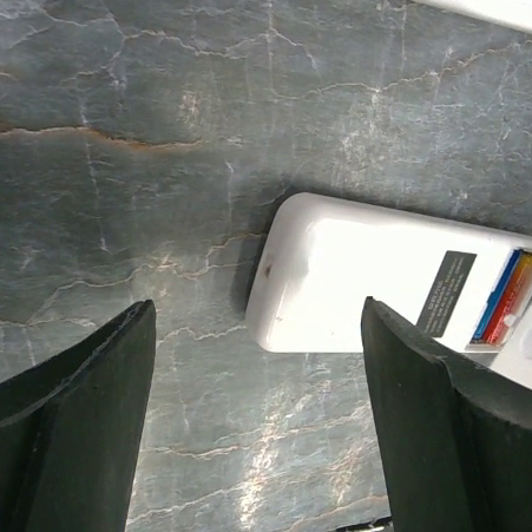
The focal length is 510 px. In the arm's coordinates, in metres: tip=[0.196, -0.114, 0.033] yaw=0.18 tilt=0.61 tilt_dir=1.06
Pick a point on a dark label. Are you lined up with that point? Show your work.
Dark label: at (458, 261)
Spot straight below the gripper: (227, 279)
Offset right in the picture ≈ 0.083 m
Offset up in the picture ≈ -0.002 m
Picture right, in the arm's axes = (cos(yaw), sin(yaw)) = (cos(0.18), sin(0.18)) = (0.984, 0.179)
Picture up, in the arm's axes = (-sin(yaw), cos(yaw)) = (-0.179, 0.984)
Move = offset right × picture right + offset up × picture up = 0.083 × (0.984, 0.179) + (-0.002) × (-0.179, 0.984) = (0.082, 0.013) m
Target = tip + move = (0.196, -0.114) + (0.082, 0.013) = (0.278, -0.101) m
Length of the move = √(0.082² + 0.013²) = 0.083 m
Lined up (within 0.02 m)? 0.083 ≥ 0.02, so no
